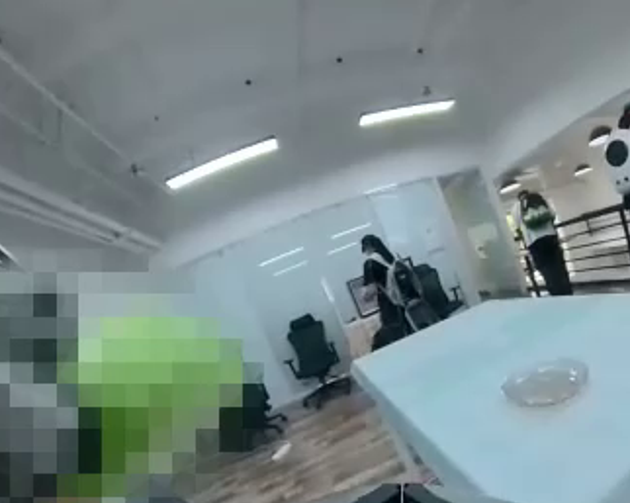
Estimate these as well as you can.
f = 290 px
Q: Looking at this photo, what's the depth of the point at (368,304) in m? No need to be exact.
A: Approx. 3.2 meters.
Q: What distance is there between the point at (208,94) and the point at (368,304) in m? No need to be exact.
A: Approx. 2.9 meters.
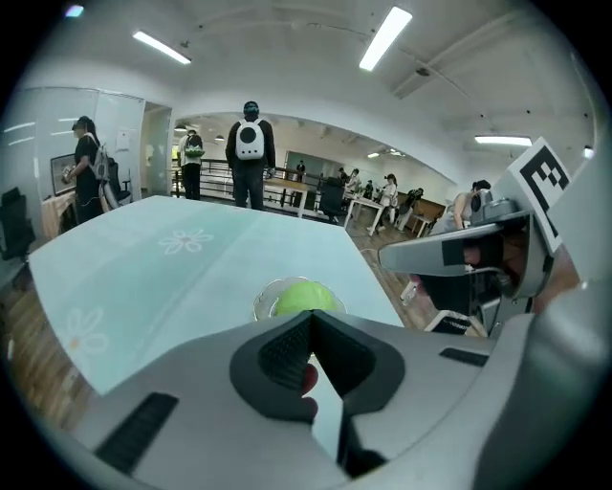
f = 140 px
Q: Looking at this photo, what's the depth of the point at (229,317) in m? No need to be exact.
A: Approx. 0.2 meters.
Q: What distance is there between the point at (261,177) and the point at (385,306) in m? No need to be exact.
A: Approx. 1.8 meters.
